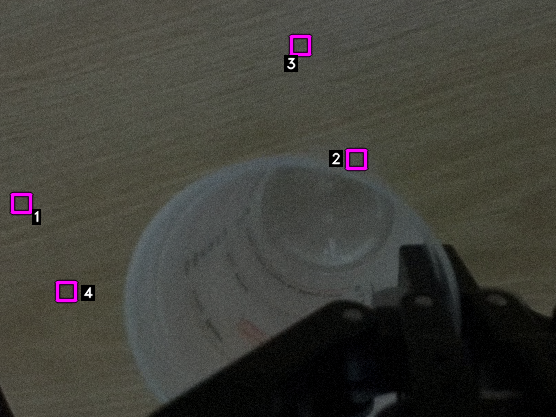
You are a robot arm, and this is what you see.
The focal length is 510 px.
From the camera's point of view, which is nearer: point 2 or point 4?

Point 2.

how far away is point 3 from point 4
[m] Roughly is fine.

Somewhere around 0.17m.

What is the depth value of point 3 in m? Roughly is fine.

The depth is 0.22m.

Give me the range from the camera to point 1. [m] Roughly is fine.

Roughly 0.26m.

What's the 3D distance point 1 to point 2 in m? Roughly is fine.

~0.16m

